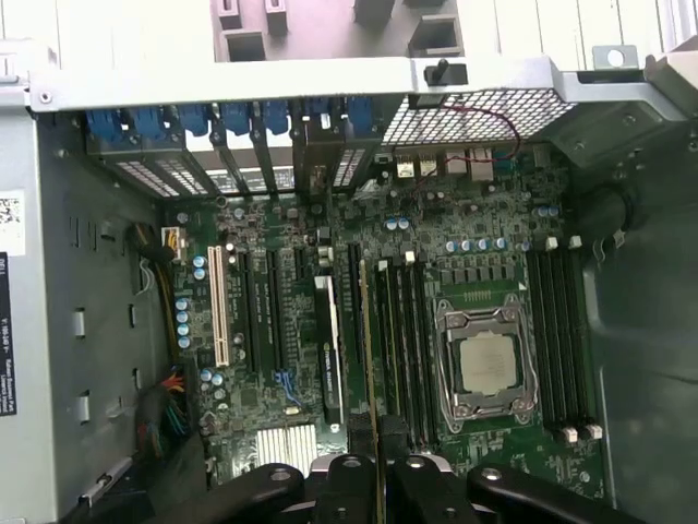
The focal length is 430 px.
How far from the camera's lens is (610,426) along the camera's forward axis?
1.101 feet

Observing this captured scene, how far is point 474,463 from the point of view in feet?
1.091

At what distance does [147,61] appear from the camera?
343 millimetres

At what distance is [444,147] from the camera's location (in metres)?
0.312

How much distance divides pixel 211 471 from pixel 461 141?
0.298 metres

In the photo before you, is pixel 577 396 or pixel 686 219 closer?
pixel 686 219

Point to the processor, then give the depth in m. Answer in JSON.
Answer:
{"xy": [488, 364], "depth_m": 0.331}

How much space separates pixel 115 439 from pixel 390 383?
18.7 cm

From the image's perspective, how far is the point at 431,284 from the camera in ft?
1.107

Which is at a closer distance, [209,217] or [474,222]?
[209,217]

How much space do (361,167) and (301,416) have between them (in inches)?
7.26

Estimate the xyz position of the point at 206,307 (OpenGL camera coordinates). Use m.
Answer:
(-0.103, -0.029, -0.317)

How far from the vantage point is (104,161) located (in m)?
0.221

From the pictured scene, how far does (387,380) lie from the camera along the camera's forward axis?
0.329 meters

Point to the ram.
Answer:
(368, 372)

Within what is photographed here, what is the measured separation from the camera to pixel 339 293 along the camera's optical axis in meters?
0.330

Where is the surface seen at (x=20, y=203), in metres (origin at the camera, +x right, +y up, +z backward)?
(-0.132, 0.026, -0.172)

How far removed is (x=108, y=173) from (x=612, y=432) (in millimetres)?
398
